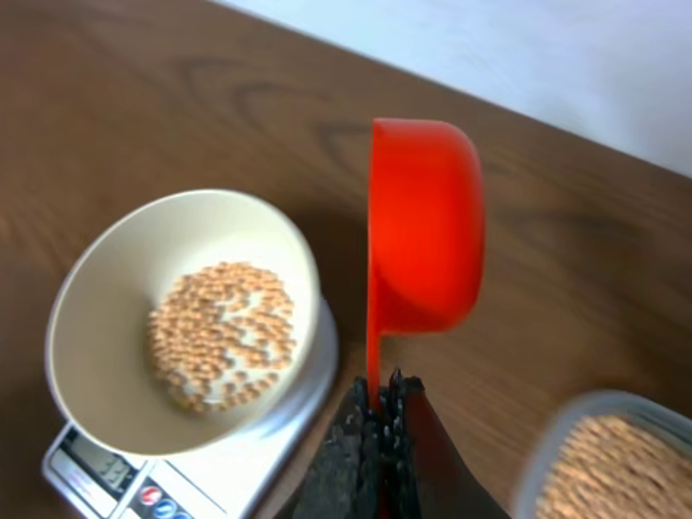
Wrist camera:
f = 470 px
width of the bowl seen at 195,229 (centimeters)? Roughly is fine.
Roughly 17 cm.
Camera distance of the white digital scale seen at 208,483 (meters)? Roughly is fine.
The depth is 0.31 m.
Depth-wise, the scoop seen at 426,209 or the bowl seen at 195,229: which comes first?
Going with the scoop.
